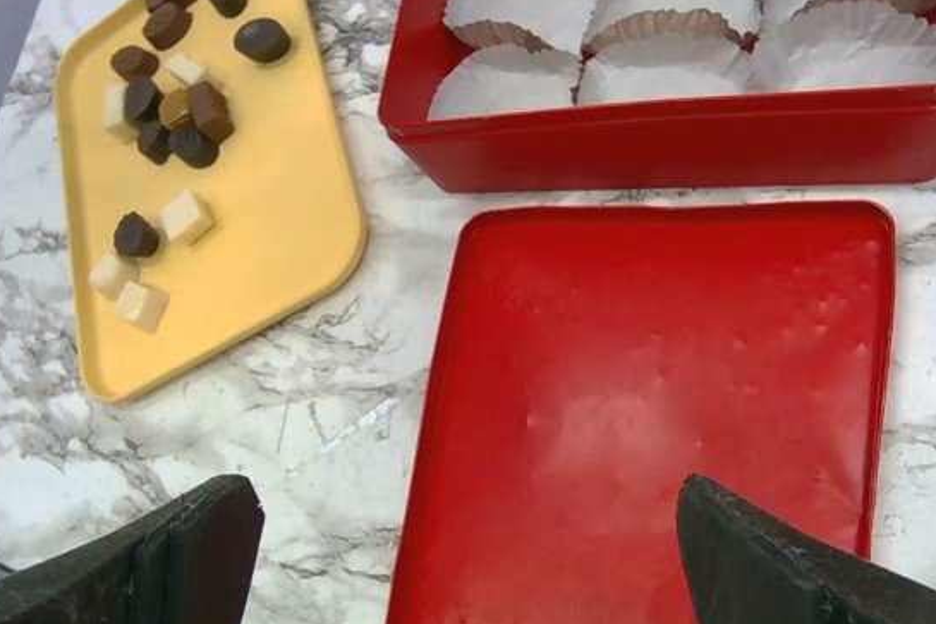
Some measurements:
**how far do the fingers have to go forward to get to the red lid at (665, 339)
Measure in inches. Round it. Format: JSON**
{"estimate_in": 6}

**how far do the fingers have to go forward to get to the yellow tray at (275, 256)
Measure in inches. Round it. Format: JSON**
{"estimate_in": 11}

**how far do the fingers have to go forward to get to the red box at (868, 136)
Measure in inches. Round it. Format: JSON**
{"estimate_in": 7}

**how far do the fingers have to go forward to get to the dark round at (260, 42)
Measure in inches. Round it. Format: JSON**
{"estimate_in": 15}

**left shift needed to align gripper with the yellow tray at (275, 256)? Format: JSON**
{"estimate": true}

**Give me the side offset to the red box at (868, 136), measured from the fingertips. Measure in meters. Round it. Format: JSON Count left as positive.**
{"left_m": -0.15}

